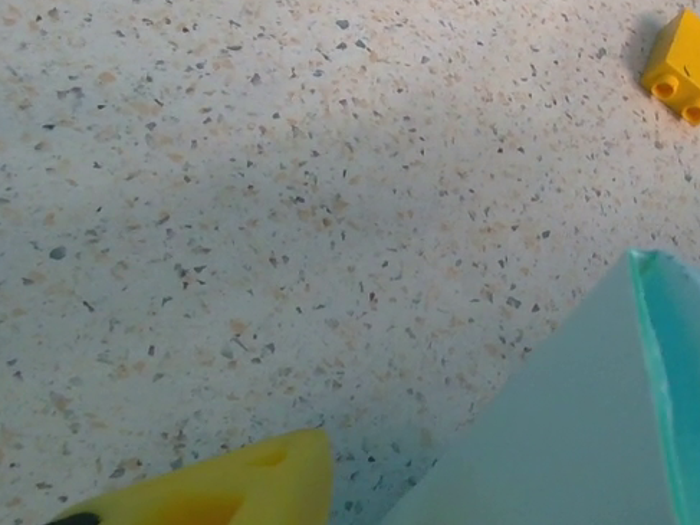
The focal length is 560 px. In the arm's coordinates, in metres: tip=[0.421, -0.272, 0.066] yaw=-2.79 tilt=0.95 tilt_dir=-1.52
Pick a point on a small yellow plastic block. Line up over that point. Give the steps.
Small yellow plastic block: at (690, 65)
Where the gripper would land: (343, 471)
Gap right in the picture: about 0.126 m
Gap up in the picture: about 0.153 m
Picture right, in the arm's axes = (cos(yaw), sin(yaw)) = (cos(-2.79), sin(-2.79)) = (-0.939, -0.344)
Picture up, in the arm's axes = (-sin(yaw), cos(yaw)) = (0.344, -0.939)
Move = gap right * picture right + gap up * picture up = 0.126 * (-0.939, -0.344) + 0.153 * (0.344, -0.939) = (-0.066, -0.187) m
Goal = tip + move = (0.421, -0.272) + (-0.066, -0.187) = (0.355, -0.459) m
Length of the move = sqrt((-0.066)^2 + (-0.187)^2) = 0.198 m
Lined up before moving (within 0.02 m)? 0.198 >= 0.02, so no
